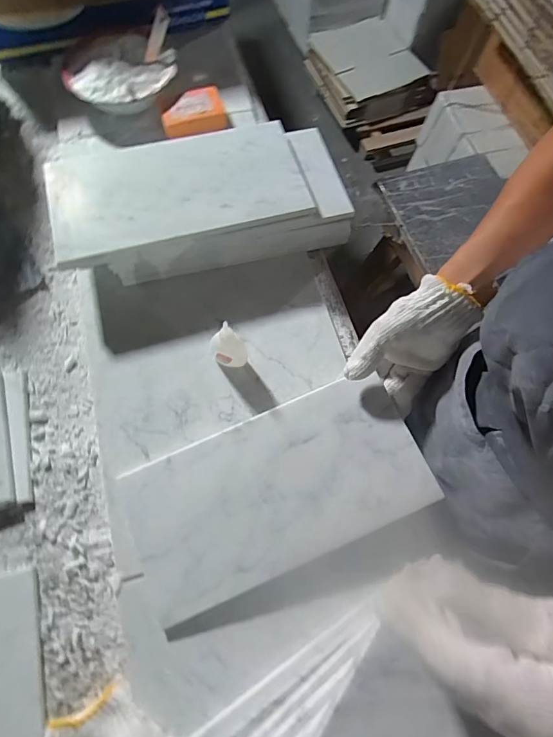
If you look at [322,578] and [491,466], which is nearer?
[491,466]

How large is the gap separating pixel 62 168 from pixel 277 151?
0.265 metres

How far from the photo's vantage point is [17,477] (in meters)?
0.435

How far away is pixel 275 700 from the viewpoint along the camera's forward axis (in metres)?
0.364

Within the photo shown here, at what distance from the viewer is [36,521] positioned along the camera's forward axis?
43.4 cm

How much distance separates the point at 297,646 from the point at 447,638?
223mm

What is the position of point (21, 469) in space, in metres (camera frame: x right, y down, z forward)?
(-0.281, 0.110, 0.441)

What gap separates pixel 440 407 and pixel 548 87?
0.922 m

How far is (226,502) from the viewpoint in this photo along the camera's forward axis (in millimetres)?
418

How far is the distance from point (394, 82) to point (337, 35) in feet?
1.138

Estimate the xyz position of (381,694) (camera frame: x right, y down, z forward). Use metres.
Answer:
(0.077, 0.241, 0.314)

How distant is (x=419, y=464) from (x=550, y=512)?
4.58 inches

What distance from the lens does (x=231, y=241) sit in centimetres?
48.9

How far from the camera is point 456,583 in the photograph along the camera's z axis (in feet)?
0.799

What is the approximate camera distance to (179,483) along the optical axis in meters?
0.423

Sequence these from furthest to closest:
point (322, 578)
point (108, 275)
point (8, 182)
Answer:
point (8, 182) > point (108, 275) > point (322, 578)

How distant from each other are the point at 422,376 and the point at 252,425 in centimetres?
18.9

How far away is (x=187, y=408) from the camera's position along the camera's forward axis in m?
0.472

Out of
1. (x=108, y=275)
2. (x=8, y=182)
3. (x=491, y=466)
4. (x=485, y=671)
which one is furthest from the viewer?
(x=8, y=182)

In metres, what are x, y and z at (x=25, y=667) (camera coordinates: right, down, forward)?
(-0.241, 0.284, 0.390)

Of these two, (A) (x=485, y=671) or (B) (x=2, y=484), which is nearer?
(A) (x=485, y=671)

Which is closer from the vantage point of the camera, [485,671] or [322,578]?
[485,671]

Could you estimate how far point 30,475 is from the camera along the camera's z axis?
44.3cm
